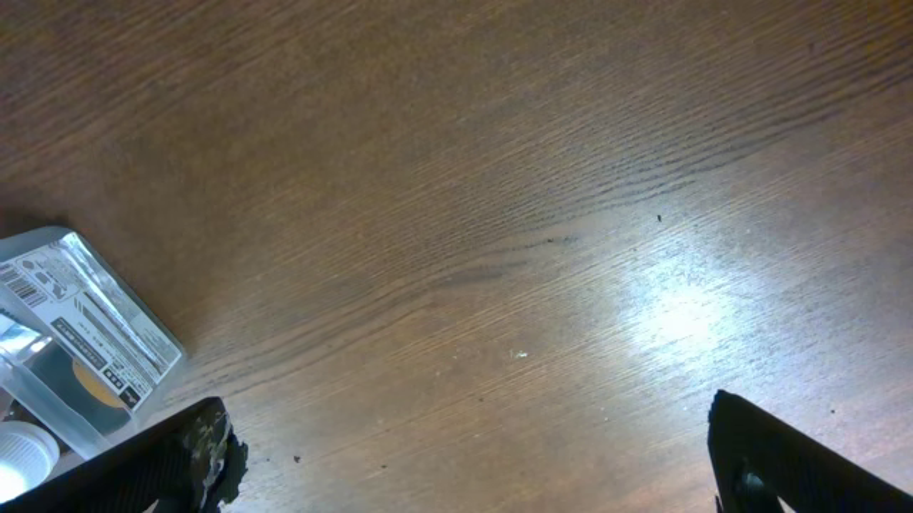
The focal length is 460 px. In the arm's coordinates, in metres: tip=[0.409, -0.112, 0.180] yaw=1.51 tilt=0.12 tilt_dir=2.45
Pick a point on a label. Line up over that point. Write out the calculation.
Label: pixel (59, 280)
Going straight down, the gripper lands at: (431, 210)
Offset right in the picture ~ -0.187 m
Offset up in the picture ~ -0.023 m
Picture right, in the arm's axes = (cos(yaw), sin(yaw)) = (cos(1.51), sin(1.51)) = (0.061, 0.998)
Picture up, in the arm's axes = (-sin(yaw), cos(yaw)) = (-0.998, 0.061)
Move = offset right * picture right + offset up * picture up = -0.187 * (0.061, 0.998) + (-0.023) * (-0.998, 0.061) = (0.012, -0.188) m
New position = tip + move = (0.409, -0.112) + (0.012, -0.188) = (0.421, -0.300) m
Distance to move = sqrt(0.012**2 + (-0.188)**2) = 0.188 m
Lined up before moving (within 0.02 m)? 0.188 >= 0.02, so no
